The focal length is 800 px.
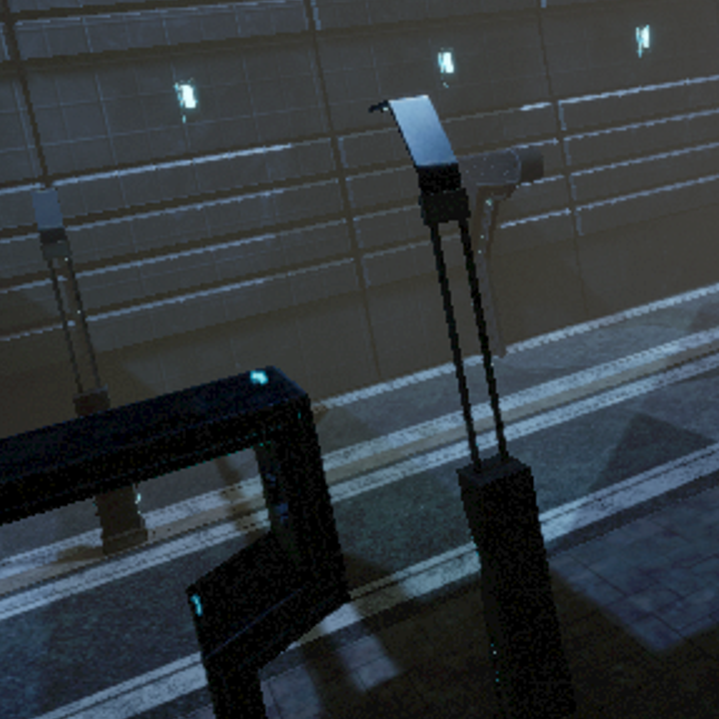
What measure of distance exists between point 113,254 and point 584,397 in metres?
10.0

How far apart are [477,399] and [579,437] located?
3.46 metres

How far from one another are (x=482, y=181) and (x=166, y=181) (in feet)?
22.3

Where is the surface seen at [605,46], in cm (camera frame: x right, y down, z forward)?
(661, -844, 1991)

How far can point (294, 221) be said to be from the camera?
18.2 meters

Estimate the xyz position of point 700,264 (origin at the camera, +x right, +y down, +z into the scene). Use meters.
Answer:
(9.92, -2.78, 21.98)

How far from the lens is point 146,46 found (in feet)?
54.5

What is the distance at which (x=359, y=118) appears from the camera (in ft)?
60.3

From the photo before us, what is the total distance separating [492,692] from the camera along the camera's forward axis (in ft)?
26.7

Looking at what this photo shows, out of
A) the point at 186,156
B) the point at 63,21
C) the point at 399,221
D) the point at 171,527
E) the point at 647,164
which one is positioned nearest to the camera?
the point at 171,527

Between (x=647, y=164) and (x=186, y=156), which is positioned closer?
(x=186, y=156)

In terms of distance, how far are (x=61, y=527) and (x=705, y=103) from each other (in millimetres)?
18750

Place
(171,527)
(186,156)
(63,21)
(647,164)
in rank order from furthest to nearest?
(647,164) → (186,156) → (63,21) → (171,527)

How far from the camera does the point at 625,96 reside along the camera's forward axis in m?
20.1

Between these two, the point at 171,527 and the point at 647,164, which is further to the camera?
the point at 647,164

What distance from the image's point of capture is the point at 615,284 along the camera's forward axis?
835 inches

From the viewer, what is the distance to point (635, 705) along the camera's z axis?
7458mm

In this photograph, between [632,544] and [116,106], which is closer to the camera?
[632,544]

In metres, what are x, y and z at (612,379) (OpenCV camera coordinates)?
(5.21, 0.35, 16.01)

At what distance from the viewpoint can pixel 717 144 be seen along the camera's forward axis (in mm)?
21303

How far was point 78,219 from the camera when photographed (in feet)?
55.7

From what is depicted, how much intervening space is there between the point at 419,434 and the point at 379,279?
4.82 m

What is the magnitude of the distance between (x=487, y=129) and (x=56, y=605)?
13422 millimetres
